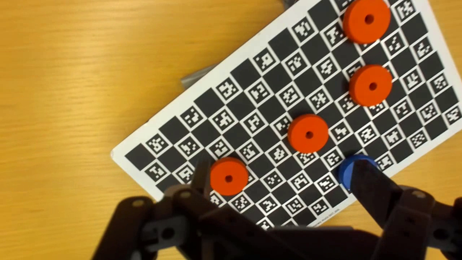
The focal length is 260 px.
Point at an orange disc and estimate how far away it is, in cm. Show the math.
Location: (368, 14)
Endpoints: (343, 22), (389, 22)
Size in the image = 389 - 343 = 46 px
Real size ~ 3.8 cm
Depth = focal length * real size / size in the image = 260 * 3.8 / 46 = 21.5 cm
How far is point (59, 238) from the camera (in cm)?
27.7
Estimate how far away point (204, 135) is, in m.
0.240
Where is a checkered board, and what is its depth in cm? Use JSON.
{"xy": [279, 80], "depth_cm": 23.1}
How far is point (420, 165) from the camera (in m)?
0.282
